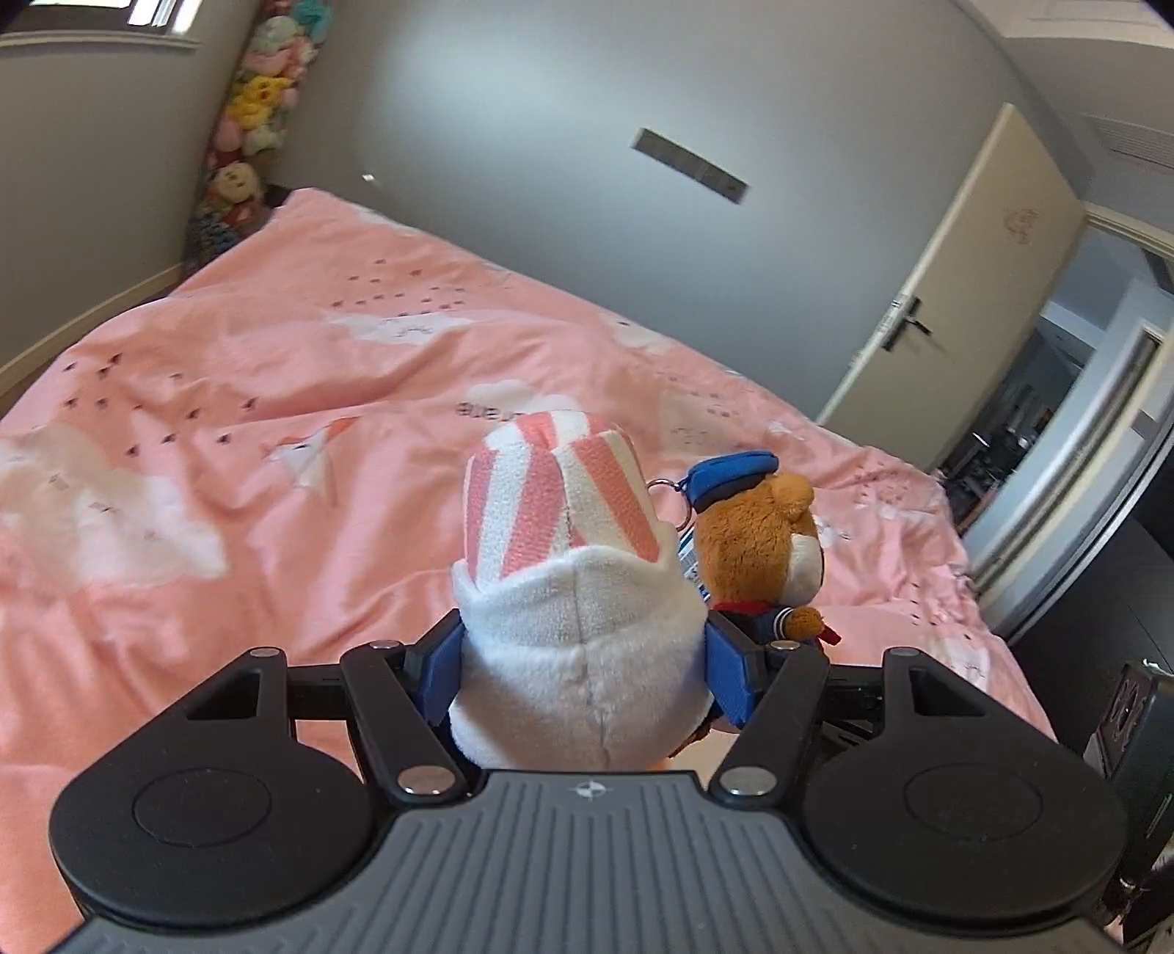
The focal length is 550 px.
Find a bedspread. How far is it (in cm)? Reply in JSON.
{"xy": [238, 468], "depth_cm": 41.4}
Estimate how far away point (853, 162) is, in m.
1.61
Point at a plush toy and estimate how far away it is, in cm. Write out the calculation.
Location: (756, 538)
Edge pixels: (697, 564), (819, 542)
Apparent size = √((819 − 697)² + (564 − 542)²) = 124 px
Real size ≈ 5.1 cm
Depth = focal length × real size / apparent size = 550 × 5.1 / 124 = 22.6 cm
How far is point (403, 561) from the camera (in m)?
0.43
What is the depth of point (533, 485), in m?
0.12
